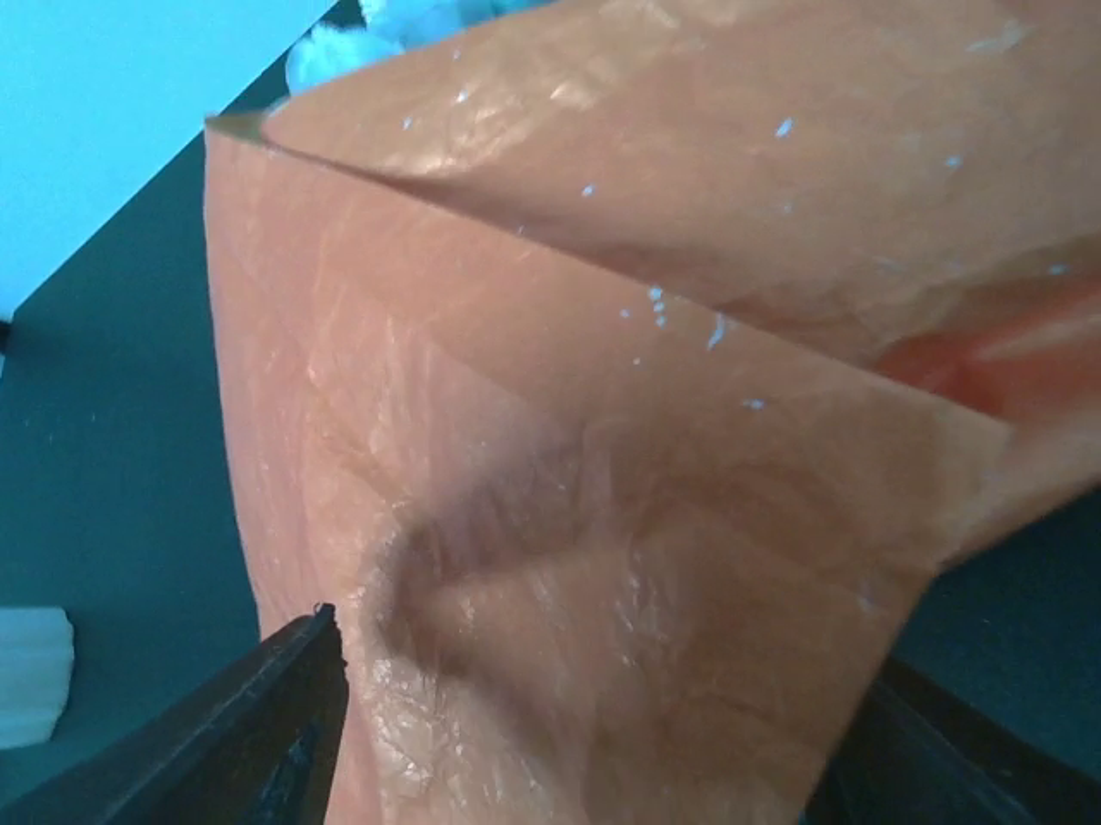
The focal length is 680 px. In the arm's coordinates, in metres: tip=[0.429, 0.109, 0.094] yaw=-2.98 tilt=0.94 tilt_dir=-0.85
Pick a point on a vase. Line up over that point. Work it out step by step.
Vase: pixel (31, 676)
Going straight down, the gripper lands at: (772, 637)
Gap right in the image ≈ -0.437 m
Gap up in the image ≈ -0.030 m
Image right, in the arm's axes = (cos(yaw), sin(yaw)) = (cos(-2.98), sin(-2.98)) = (-0.987, -0.161)
Image up, in the arm's axes = (-sin(yaw), cos(yaw)) = (0.161, -0.987)
Move = gap right × image right + gap up × image up = -0.437 × (-0.987, -0.161) + (-0.030) × (0.161, -0.987) = (0.426, 0.100) m
New position = tip + move = (0.429, 0.109) + (0.426, 0.100) = (0.855, 0.209) m
Distance to move = √(0.426² + 0.100²) = 0.438 m
Already lined up (within 0.02 m)? 0.438 ≥ 0.02, so no
